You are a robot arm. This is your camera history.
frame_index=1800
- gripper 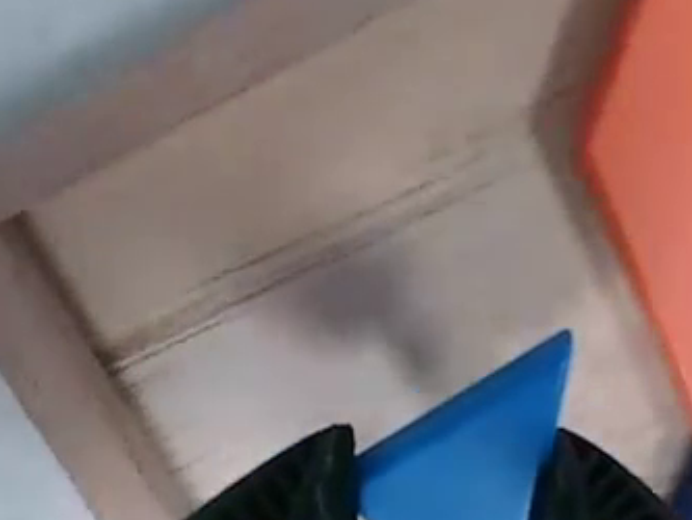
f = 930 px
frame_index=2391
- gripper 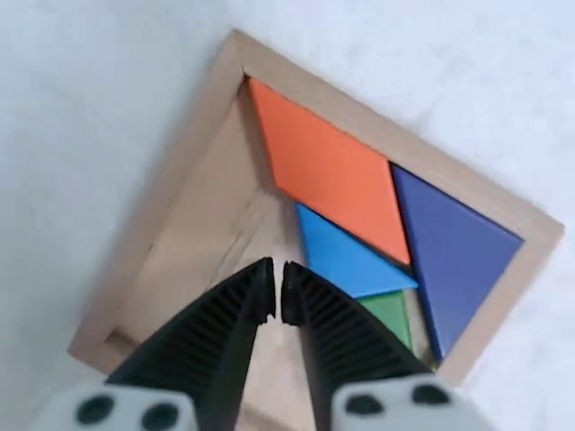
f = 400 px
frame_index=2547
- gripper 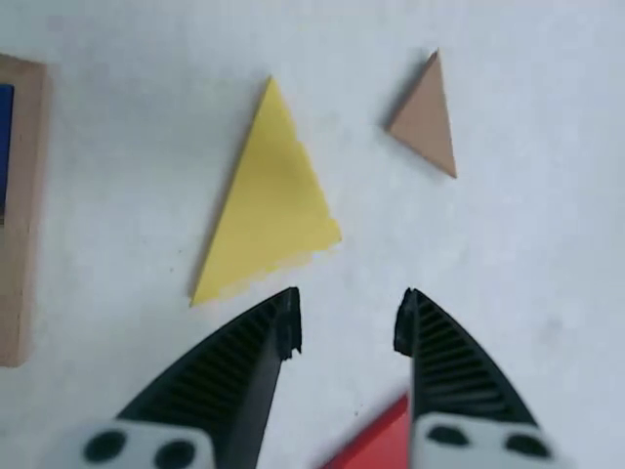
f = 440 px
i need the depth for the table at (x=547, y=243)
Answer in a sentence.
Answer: The table at (x=547, y=243) appears at a camera distance of 181 millimetres.
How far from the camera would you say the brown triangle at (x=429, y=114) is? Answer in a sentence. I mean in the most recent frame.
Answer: Looking through the camera, the brown triangle at (x=429, y=114) is about 160 millimetres away.
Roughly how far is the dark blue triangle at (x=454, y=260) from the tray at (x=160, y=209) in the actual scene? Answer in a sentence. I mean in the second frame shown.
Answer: The real-world distance between the dark blue triangle at (x=454, y=260) and the tray at (x=160, y=209) is approximately 93 millimetres.
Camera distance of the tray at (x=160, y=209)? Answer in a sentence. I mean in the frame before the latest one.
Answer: Along the camera's viewing axis, the tray at (x=160, y=209) is 128 millimetres out.
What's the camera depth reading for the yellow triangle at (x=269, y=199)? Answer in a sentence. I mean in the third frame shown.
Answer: The distance from the camera to the yellow triangle at (x=269, y=199) is 165 millimetres.
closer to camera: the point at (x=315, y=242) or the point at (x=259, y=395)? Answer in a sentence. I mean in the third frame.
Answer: Of the point at (x=259, y=395) and the point at (x=315, y=242), the one nearer the lens is the point at (x=259, y=395).
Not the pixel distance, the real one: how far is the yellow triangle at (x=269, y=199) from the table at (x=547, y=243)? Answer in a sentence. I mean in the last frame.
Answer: Taking depth into account, the yellow triangle at (x=269, y=199) and the table at (x=547, y=243) are 114 millimetres apart.
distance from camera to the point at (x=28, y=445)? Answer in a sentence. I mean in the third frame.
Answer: The estimated depth of the point at (x=28, y=445) from the camera is 195 millimetres.
